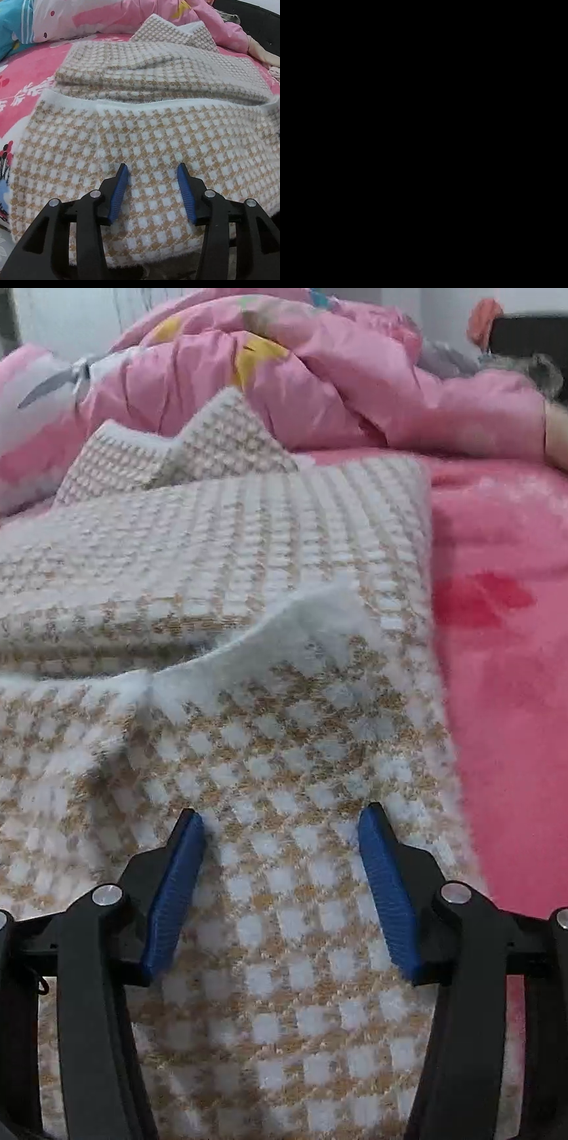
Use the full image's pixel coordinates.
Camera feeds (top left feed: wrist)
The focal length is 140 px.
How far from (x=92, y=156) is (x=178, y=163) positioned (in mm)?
73

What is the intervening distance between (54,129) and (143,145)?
8.8cm

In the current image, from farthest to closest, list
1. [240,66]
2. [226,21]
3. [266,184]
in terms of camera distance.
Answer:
[226,21]
[240,66]
[266,184]

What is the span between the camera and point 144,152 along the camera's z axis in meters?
0.120

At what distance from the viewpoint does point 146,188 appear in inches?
4.18

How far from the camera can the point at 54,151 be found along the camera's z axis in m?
0.112

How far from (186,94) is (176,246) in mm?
159

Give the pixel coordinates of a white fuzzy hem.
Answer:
(163,105)

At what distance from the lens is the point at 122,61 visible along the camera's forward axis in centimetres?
18.6

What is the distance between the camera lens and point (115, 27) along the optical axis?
38.2cm

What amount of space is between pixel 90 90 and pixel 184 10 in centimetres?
49.0

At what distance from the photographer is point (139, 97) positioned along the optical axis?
16.3 cm

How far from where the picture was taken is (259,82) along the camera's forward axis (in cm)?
20.6

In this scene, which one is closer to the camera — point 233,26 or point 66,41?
point 66,41

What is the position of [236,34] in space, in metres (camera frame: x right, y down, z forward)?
(0.396, -0.446, 0.375)

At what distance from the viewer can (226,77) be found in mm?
181

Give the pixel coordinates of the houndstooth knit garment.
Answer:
[152,133]

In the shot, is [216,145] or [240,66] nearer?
[216,145]

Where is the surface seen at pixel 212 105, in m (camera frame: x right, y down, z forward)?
(0.079, -0.038, 0.140)
